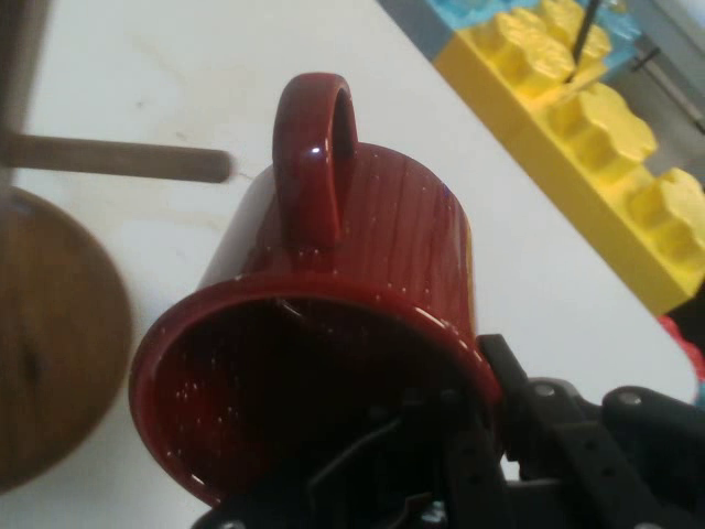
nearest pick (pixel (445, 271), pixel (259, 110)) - pixel (445, 271)
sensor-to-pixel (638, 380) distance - 532 mm
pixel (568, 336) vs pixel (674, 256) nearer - pixel (568, 336)
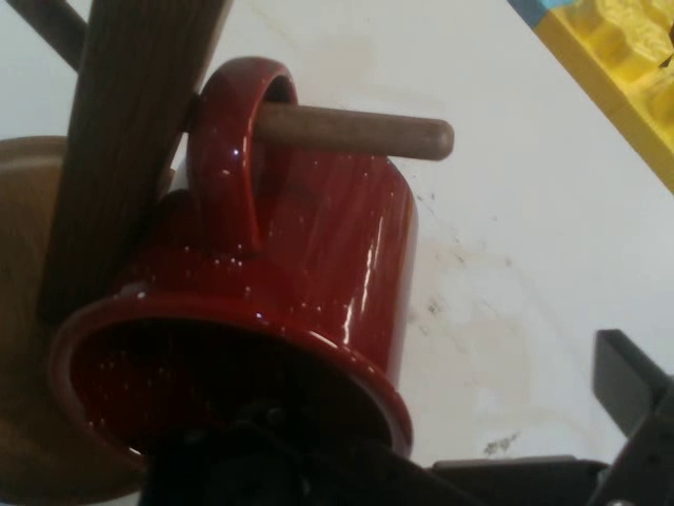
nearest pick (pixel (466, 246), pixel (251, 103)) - pixel (251, 103)
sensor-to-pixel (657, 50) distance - 1155 mm
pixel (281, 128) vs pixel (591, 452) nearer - pixel (281, 128)
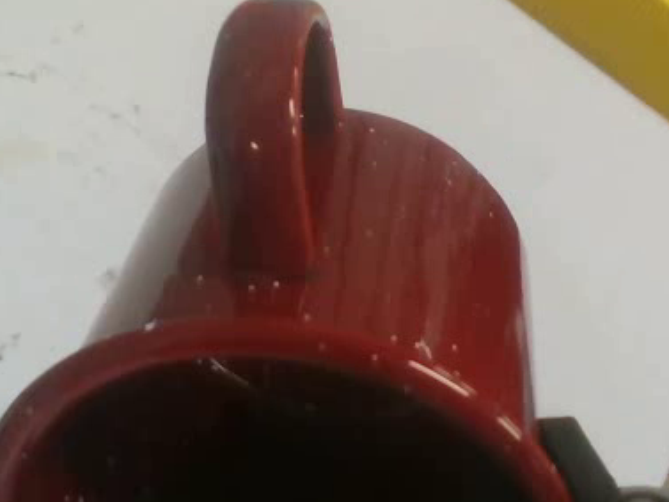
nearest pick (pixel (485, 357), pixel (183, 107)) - pixel (485, 357)
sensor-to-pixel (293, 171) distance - 139 mm
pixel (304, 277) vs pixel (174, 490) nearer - pixel (304, 277)
